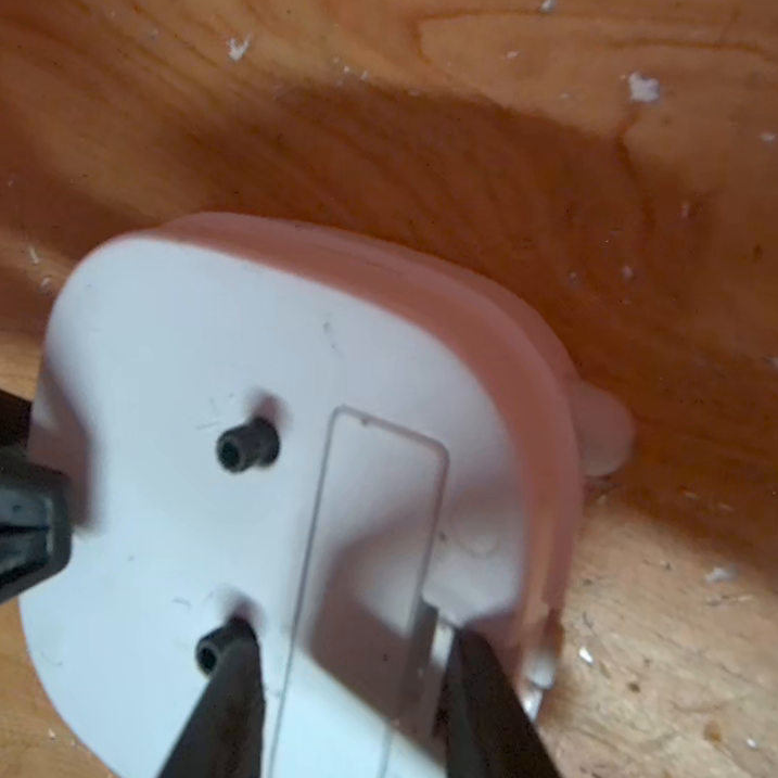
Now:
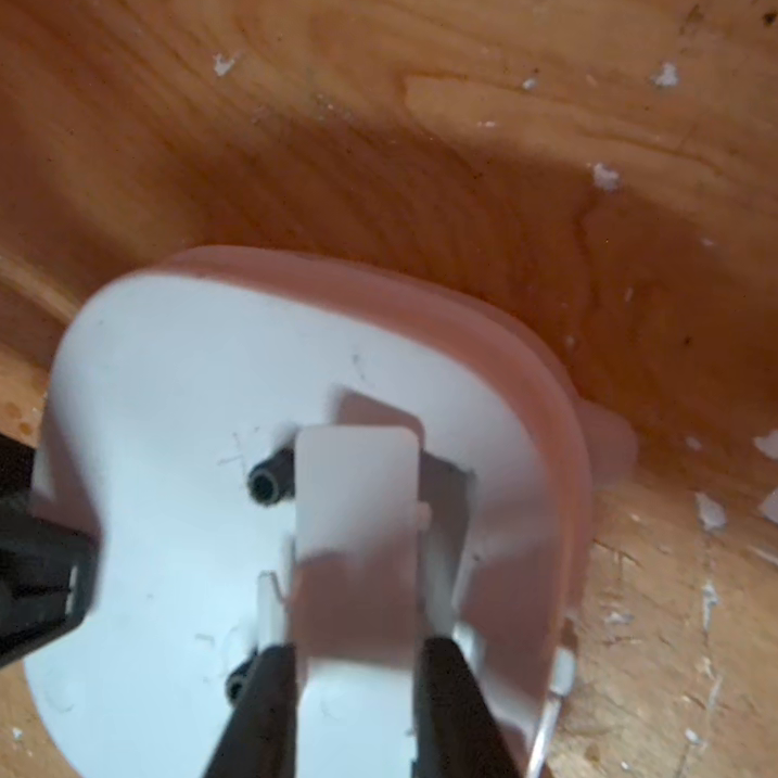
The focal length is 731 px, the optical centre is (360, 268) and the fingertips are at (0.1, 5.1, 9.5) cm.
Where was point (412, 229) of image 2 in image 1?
[445, 180]
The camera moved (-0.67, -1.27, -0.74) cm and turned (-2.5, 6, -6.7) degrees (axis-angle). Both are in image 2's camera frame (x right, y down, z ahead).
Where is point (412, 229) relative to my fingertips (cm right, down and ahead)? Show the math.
Same point in image 1: (445, 180)
Lens distortion: small
Without the rotation = (445, 180) rotated by (2.5, -6, 6.7) degrees = (380, 154)
Disparity in y = 154 - 229 = -75 px
Pixels from centre = 154 - 268 = -114 px
Depth = (focal length × move down - pixels from centre × move ahead) / disparity = (731 × (-1.27) - (-114) × (-0.74)) / (-75) = (-928.37 - 84.36) / (-75) = -1012.73 / (-75) = 13.5 cm
Right of the camera = (x - centre x) × depth / focal length = (412 - 360) × 13.5 / 731 = 1.0 cm
Down from the camera = (y - centre y) × depth / focal length = (229 - 268) × 13.5 / 731 = -0.7 cm
Offset = (right, down, depth) - fingertips = (1.0, -0.7, 13.5) - (0.1, 5.1, 9.5) = (0.9, -5.8, 4.0) cm
Between the fingers? no
